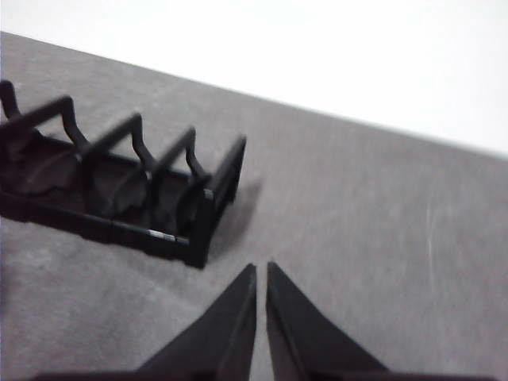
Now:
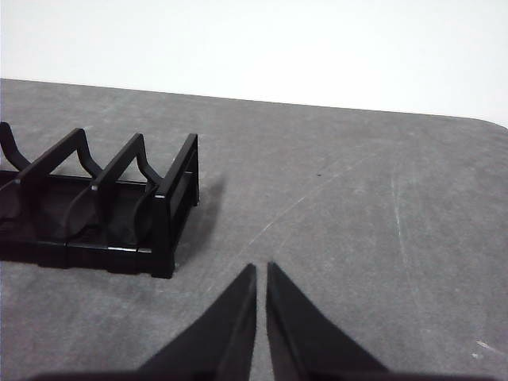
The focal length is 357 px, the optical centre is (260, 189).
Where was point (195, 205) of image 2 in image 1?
[232, 202]
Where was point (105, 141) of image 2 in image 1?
[153, 126]
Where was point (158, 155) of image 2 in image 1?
[202, 147]
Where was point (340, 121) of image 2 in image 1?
[381, 139]
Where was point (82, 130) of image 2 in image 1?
[140, 117]
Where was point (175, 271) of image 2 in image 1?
[208, 263]
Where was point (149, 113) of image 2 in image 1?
[196, 104]
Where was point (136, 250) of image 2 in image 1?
[175, 237]
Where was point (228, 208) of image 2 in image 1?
[262, 210]
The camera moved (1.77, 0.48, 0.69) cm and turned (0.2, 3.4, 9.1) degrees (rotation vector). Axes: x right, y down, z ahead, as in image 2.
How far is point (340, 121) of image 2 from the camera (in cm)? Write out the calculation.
In image 1: (381, 139)
Lens distortion: small
Without the rotation = (381, 139) rotated by (-0.2, -3.4, -9.1) degrees = (349, 125)
Parallax in x = 349 - 340 = 9 px, too small to triangulate
Depth ≈ 64.0 cm
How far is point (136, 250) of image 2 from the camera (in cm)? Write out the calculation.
In image 1: (175, 237)
Lens distortion: small
Without the rotation = (175, 237) rotated by (-0.2, -3.4, -9.1) degrees = (161, 254)
Parallax in x = 161 - 136 = 25 px
Pixels from centre = 161 - 260 = -99 px
Depth = (focal length × move right - pixels from centre × move ahead) / parallax = (357 × 1.77 - (-99) × 0.69) / 25 = (631.89 - (-68.31)) / 25 = 700.2 / 25 = 28.0 cm
